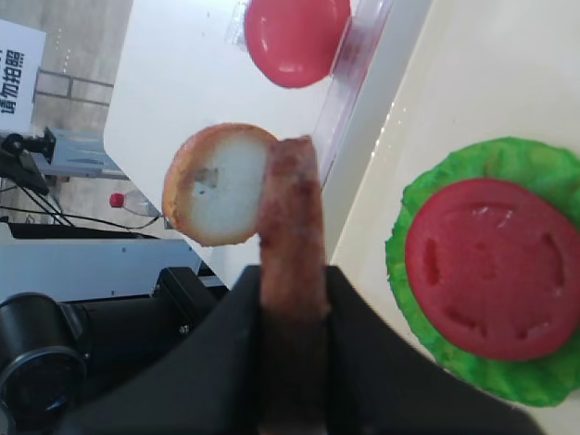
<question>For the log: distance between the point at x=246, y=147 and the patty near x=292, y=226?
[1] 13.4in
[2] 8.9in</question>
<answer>2</answer>
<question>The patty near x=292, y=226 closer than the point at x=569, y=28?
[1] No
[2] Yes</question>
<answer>2</answer>
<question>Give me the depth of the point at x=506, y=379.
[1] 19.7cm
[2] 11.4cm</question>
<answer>1</answer>
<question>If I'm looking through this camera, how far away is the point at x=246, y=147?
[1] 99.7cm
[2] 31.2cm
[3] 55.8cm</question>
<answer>2</answer>
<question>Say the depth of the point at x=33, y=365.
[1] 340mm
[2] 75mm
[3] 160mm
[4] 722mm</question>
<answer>1</answer>
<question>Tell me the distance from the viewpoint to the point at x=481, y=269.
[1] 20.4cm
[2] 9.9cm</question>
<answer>1</answer>
